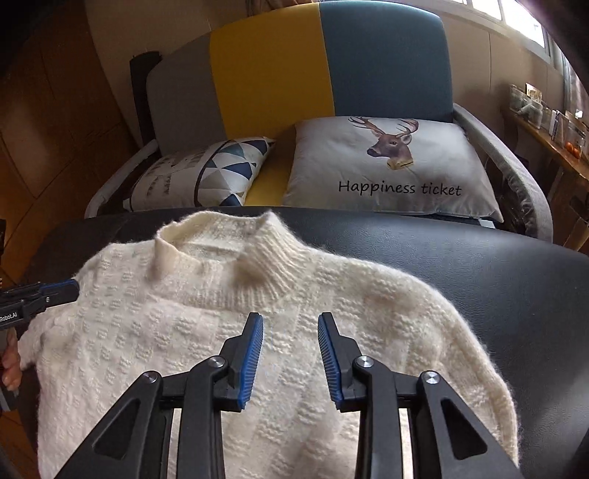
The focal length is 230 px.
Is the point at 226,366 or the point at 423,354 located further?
the point at 423,354

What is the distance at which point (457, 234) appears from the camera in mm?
185

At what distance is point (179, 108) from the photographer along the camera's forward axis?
662 mm

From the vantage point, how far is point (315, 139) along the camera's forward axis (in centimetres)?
50.5

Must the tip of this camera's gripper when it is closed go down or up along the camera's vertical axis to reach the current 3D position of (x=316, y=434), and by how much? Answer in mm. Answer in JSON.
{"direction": "down", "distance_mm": 69}

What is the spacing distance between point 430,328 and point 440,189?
404mm

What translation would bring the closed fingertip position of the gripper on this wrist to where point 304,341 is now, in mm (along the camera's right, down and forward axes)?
(9, 19, 16)

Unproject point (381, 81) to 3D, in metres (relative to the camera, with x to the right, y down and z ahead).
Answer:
(0.261, -0.498, 0.459)

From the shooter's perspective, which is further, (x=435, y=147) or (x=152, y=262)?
(x=435, y=147)

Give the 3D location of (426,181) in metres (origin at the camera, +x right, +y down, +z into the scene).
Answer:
(0.291, -0.162, 0.400)

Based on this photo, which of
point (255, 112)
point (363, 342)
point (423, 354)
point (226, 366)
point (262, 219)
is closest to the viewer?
point (226, 366)

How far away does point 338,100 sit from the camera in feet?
1.753

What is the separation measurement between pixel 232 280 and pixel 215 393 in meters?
0.126

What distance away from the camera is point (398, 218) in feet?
0.712

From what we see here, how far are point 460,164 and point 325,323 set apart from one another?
1.670 ft

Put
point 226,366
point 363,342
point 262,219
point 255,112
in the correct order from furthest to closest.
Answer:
point 255,112, point 262,219, point 363,342, point 226,366

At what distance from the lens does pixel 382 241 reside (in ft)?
0.651

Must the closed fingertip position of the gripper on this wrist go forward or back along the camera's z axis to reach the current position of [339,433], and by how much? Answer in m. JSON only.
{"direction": "back", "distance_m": 0.026}

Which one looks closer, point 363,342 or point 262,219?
point 363,342

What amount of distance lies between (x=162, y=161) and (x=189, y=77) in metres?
0.337

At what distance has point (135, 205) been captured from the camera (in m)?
0.626

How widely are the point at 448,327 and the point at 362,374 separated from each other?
0.288 feet

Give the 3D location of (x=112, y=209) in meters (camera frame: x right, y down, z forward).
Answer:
(-0.649, -0.177, 0.638)

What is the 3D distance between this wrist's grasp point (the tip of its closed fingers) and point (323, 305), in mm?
37

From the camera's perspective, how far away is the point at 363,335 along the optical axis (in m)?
0.138

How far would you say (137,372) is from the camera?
0.471 feet

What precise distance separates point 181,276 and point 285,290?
10.5 cm
